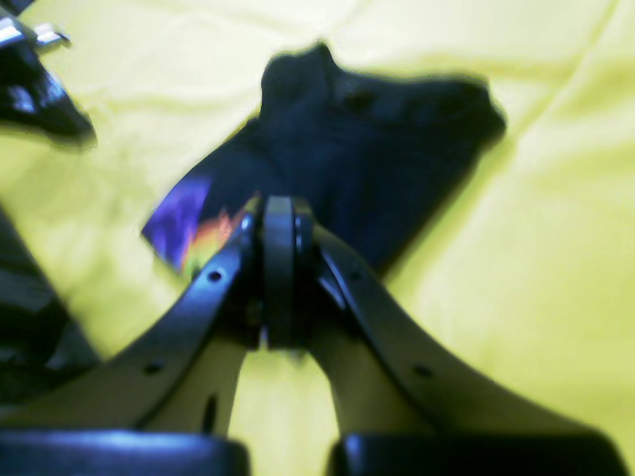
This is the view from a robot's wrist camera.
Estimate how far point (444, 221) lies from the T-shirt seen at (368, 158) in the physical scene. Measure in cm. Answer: 7.4 cm.
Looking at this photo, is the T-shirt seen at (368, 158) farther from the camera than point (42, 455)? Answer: Yes.
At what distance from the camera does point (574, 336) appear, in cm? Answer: 22.0 cm.
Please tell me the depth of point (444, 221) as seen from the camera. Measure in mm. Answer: 263 mm.
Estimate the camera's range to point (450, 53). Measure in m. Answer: 0.318 m.
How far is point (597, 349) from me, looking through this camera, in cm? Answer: 21.5 cm.
